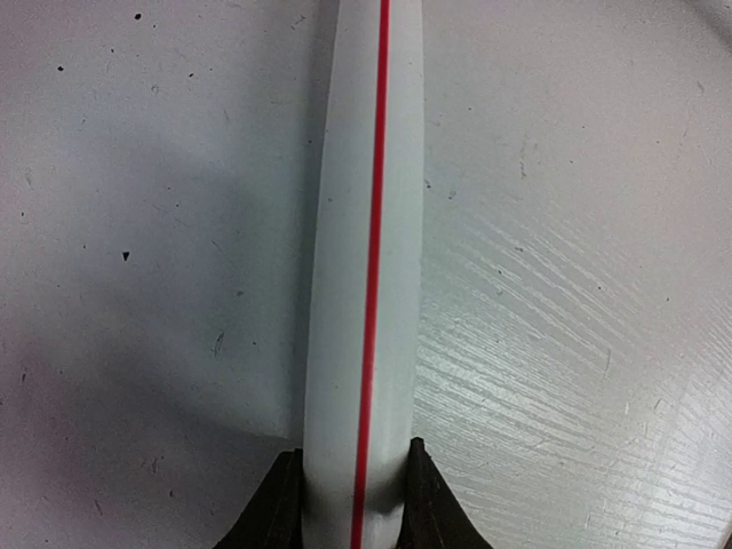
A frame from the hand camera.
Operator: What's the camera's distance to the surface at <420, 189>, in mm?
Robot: roughly 105 millimeters
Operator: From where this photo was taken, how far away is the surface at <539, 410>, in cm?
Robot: roughly 10.1 centimeters
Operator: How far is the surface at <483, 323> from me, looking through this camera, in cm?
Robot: roughly 10.3 centimeters
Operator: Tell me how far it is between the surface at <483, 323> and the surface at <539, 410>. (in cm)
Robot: roughly 3.3 centimeters
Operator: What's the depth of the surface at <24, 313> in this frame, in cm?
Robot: roughly 9.4 centimeters
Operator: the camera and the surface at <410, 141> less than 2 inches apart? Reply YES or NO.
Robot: NO
